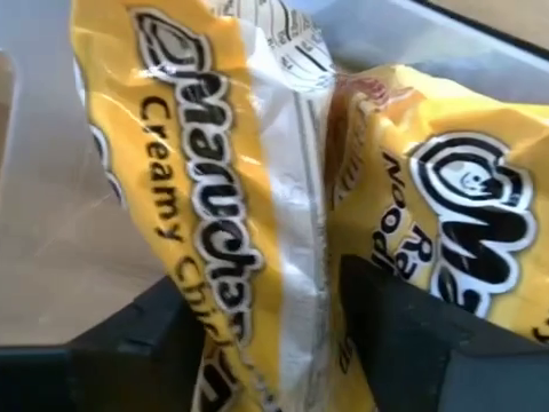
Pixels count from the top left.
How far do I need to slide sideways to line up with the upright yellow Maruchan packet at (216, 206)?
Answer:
1.6cm left
